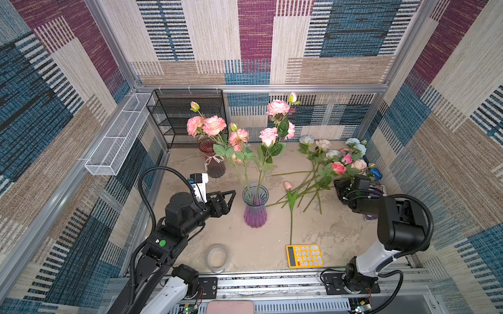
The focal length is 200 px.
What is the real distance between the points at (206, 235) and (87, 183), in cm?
48.2
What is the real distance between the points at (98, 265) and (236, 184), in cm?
62.9
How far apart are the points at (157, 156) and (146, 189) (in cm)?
22.5
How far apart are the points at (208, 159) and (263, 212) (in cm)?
36.5
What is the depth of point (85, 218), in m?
0.67
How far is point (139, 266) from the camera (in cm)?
45.5
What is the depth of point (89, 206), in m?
0.68
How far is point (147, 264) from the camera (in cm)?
45.6
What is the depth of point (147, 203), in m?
0.55
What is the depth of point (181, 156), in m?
1.18
